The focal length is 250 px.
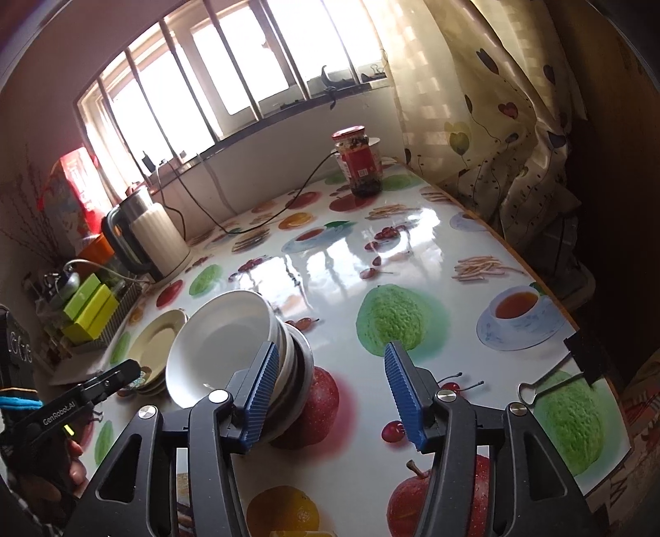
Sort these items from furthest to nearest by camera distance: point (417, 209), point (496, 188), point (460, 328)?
point (496, 188) → point (417, 209) → point (460, 328)

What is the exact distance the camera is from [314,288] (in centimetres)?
32.4

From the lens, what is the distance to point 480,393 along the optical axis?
15.6 centimetres

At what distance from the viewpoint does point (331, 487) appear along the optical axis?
143 millimetres

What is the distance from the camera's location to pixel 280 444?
0.598ft

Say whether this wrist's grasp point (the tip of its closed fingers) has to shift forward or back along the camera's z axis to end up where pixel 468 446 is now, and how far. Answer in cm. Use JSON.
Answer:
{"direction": "back", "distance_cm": 7.9}

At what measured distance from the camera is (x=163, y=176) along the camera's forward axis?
615 mm

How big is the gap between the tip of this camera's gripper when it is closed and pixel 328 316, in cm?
15.0

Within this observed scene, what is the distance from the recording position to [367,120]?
0.582 m

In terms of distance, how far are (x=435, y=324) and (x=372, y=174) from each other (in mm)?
339

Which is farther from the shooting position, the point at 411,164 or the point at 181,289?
the point at 411,164

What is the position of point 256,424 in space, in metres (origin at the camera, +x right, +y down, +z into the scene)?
(-0.025, 0.049, 0.074)

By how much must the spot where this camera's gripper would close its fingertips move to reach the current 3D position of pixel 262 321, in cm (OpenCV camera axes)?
(-5.4, -0.4, 6.4)

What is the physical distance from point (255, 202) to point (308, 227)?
0.329 meters

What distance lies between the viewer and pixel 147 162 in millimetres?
594

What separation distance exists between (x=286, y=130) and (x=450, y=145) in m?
0.418

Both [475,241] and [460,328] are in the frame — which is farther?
[475,241]

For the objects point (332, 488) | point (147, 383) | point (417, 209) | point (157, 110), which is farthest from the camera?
point (157, 110)

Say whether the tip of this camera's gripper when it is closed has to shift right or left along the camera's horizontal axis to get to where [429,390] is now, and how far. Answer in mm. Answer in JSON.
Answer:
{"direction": "right", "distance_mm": 34}

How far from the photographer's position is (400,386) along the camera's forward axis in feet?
0.293

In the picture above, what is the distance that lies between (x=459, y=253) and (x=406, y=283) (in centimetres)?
7.7

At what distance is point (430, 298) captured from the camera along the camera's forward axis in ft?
0.800

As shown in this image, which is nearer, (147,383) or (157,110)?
(147,383)

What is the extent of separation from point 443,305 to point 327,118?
0.581 metres

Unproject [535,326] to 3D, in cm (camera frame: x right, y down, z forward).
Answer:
(18.4, 4.2, 17.0)

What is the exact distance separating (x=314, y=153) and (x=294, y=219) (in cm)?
24.4

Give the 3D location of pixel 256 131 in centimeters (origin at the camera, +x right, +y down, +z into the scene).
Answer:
(-19.9, -40.3, 58.2)
